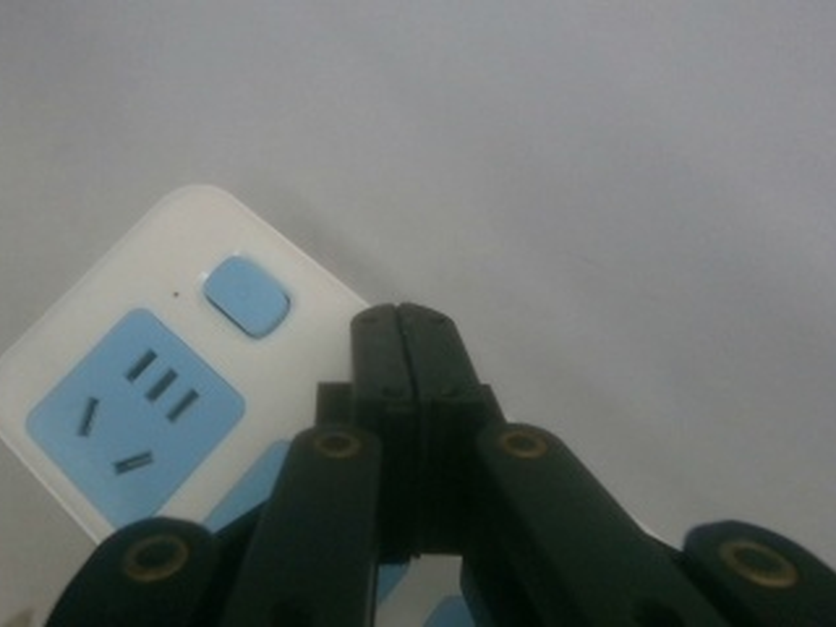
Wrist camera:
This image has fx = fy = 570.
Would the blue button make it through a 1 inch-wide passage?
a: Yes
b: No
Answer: a
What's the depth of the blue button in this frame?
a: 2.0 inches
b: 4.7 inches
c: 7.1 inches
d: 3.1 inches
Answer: b
